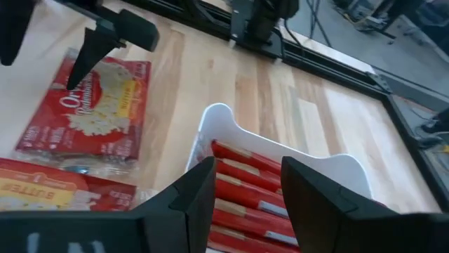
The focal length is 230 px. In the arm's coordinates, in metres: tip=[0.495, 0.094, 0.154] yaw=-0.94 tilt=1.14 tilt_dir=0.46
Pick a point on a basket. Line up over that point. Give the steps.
Basket: at (217, 119)
Going straight down, the gripper lands at: (223, 203)
Error right in the picture ≈ 0.006 m (as if seen from straight overhead; perspective puts the point's pixel left of the landing spot)
Error up in the picture ≈ 0.111 m
Picture right, in the arm's axes = (cos(yaw), sin(yaw)) = (cos(-0.94), sin(-0.94)) = (0.590, -0.808)
Picture up, in the arm's axes = (-sin(yaw), cos(yaw)) = (0.808, 0.590)
Move = error right × picture right + error up × picture up = 0.006 × (0.590, -0.808) + 0.111 × (0.808, 0.590) = (0.093, 0.061) m
New position = tip + move = (0.495, 0.094) + (0.093, 0.061) = (0.588, 0.155) m
Distance to move = √(0.093² + 0.061²) = 0.111 m
Lined up before moving (within 0.02 m)? 0.111 ≥ 0.02, so no
